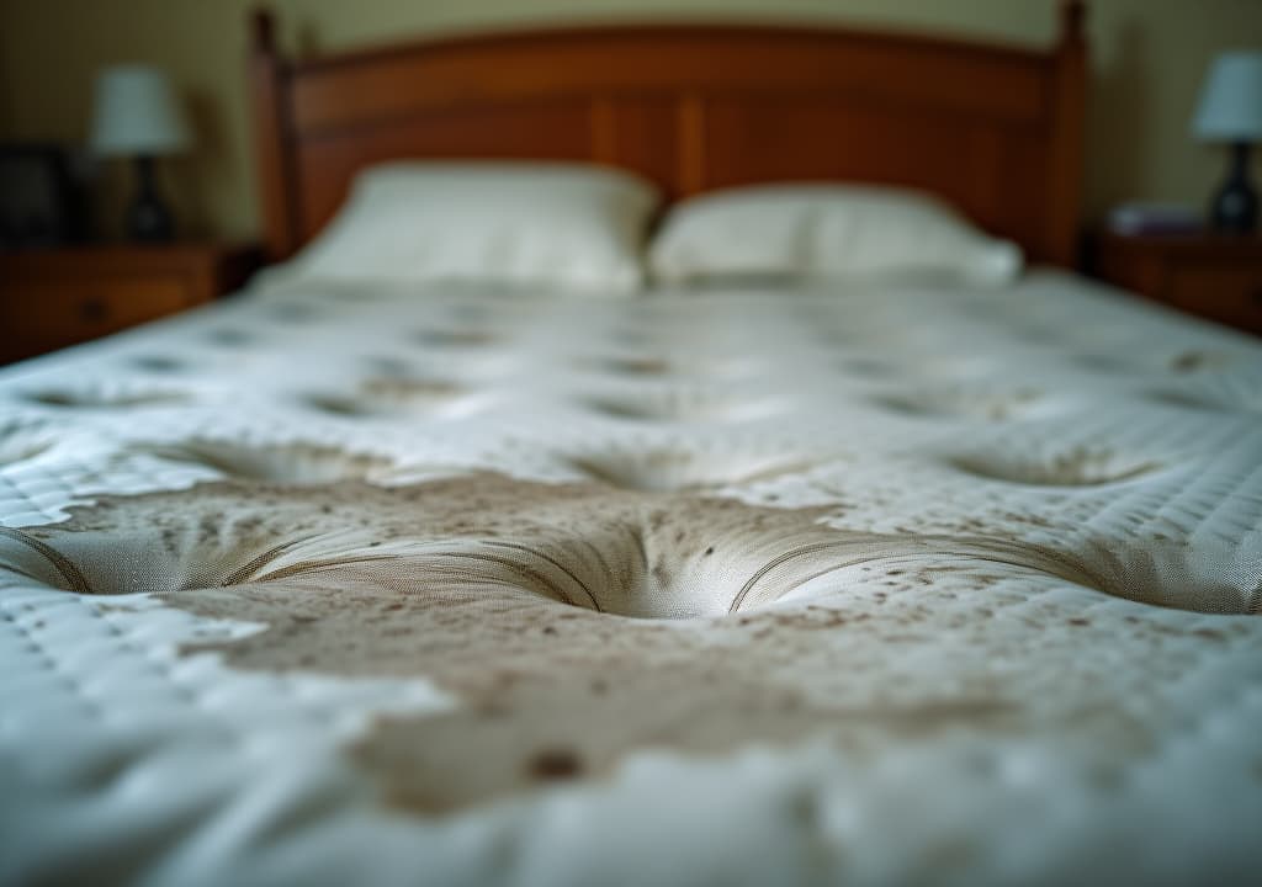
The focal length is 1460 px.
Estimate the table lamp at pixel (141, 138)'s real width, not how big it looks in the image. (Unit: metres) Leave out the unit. 0.20
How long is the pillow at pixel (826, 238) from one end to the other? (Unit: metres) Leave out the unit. 0.67
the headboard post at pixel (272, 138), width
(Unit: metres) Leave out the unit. 0.07
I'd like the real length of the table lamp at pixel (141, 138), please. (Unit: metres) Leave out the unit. 0.37
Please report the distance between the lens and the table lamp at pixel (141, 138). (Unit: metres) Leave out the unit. 3.06
